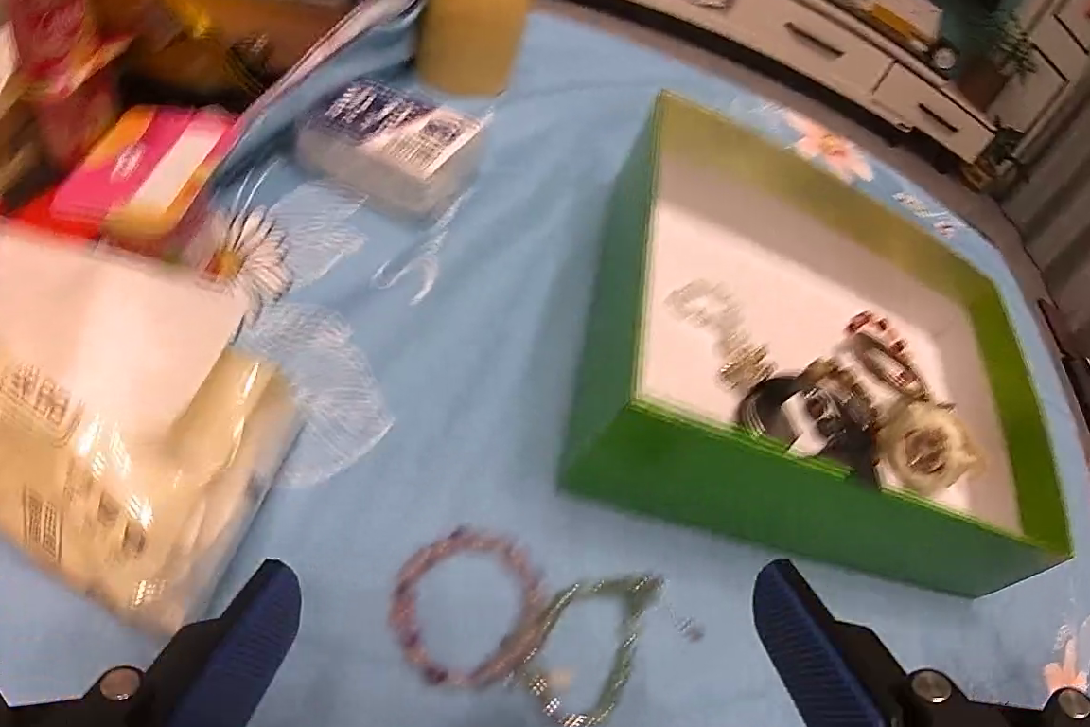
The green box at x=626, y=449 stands 67 millimetres high.
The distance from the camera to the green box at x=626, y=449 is 186 millimetres.
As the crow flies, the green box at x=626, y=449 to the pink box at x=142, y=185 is 199 millimetres.
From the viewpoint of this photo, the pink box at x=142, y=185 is 170 millimetres away.
